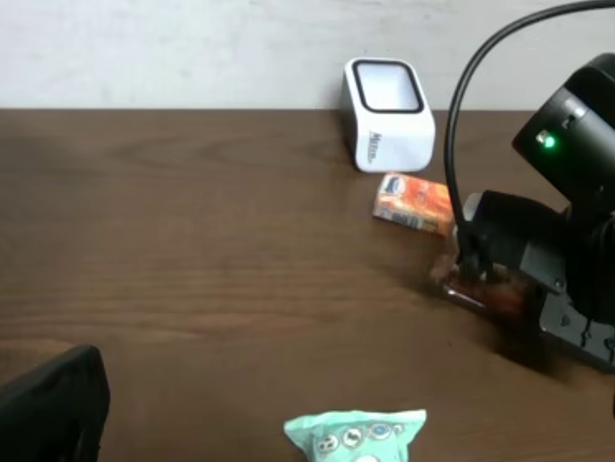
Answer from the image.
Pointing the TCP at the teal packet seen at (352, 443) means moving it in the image down.
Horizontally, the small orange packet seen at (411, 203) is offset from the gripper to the right.
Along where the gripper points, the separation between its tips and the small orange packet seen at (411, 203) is 0.396 metres.
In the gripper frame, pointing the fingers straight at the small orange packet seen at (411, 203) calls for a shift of 0.052 metres to the right and 0.172 metres down.
